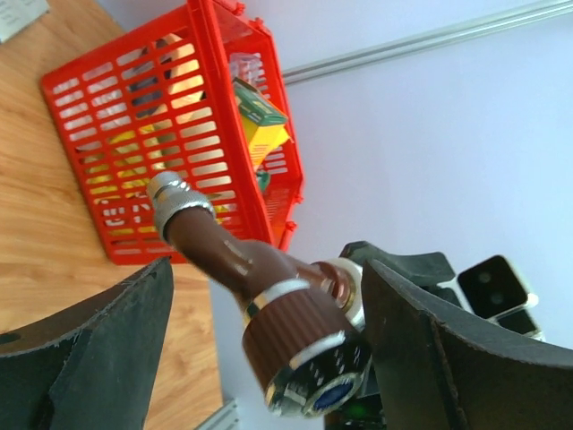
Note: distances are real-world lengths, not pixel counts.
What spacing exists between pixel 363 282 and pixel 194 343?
0.647m

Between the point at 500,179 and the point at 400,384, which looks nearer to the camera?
the point at 400,384

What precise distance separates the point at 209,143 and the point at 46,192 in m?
0.199

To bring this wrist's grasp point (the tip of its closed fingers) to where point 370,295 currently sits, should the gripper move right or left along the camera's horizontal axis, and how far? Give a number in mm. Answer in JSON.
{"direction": "right", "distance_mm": 37}

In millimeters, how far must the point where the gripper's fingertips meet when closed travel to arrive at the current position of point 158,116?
332

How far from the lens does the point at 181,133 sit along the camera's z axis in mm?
430

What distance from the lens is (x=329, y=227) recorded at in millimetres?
879

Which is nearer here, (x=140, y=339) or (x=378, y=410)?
(x=140, y=339)

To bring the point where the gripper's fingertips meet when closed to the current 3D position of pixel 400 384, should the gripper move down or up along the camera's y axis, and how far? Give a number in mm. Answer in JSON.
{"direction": "down", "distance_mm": 28}

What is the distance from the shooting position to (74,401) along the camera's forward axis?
0.232 feet

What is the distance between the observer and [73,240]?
46.1 centimetres

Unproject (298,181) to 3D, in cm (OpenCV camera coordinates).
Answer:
(2.4, -7.0, 82.1)

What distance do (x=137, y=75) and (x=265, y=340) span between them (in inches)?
15.04

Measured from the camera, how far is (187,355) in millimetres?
685

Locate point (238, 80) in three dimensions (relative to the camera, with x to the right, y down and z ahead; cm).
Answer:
(-8.5, -23.7, 68.0)

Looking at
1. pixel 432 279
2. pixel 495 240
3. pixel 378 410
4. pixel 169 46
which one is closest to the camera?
pixel 432 279

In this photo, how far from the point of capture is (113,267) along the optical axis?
1.729ft

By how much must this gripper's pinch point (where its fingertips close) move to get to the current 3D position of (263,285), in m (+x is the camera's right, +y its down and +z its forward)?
(0.000, 0.006, -0.012)

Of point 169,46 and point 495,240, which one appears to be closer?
point 169,46

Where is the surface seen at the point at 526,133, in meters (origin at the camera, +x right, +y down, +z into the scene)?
(0.506, -0.171, 0.833)

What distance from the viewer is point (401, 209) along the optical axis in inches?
33.71

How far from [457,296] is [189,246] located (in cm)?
24.7

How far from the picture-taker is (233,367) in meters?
0.866

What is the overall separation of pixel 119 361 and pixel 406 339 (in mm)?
73

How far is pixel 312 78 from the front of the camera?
0.948 m

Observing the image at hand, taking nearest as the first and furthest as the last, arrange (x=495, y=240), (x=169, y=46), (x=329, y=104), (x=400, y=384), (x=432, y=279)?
(x=400, y=384), (x=432, y=279), (x=169, y=46), (x=495, y=240), (x=329, y=104)

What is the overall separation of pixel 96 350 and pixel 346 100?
915 millimetres
